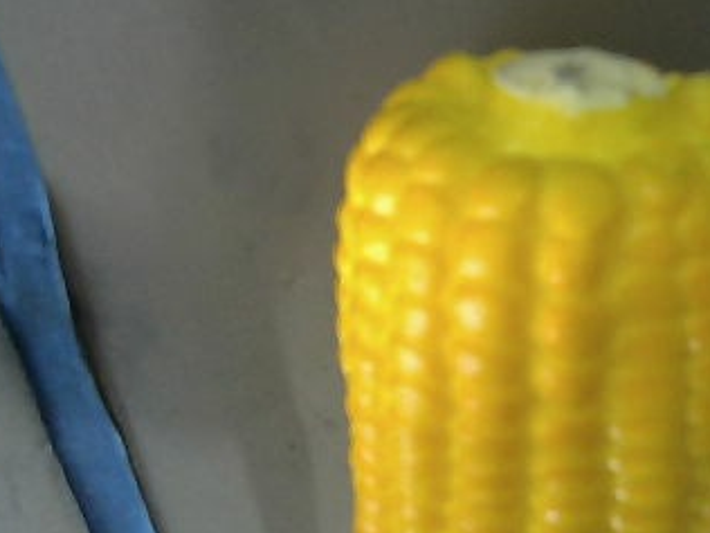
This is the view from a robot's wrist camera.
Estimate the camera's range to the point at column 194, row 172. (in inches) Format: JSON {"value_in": 5.2}
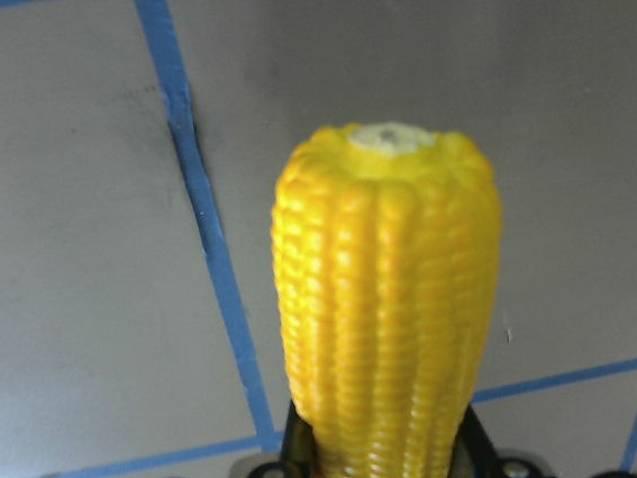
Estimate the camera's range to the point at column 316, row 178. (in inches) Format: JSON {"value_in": 4.1}
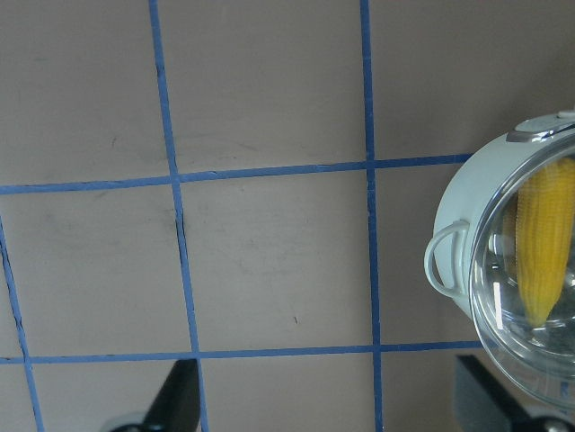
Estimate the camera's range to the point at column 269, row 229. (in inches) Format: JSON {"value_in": 20.5}
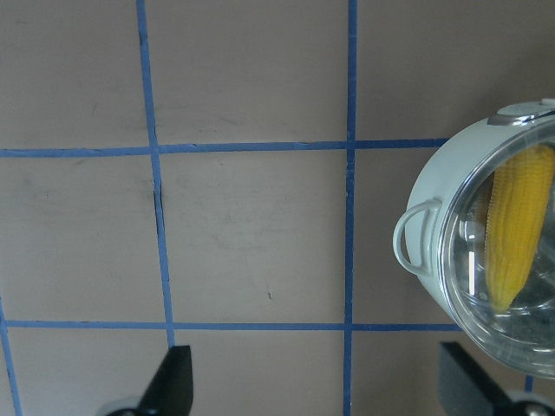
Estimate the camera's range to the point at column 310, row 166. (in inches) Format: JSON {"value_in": 19.3}
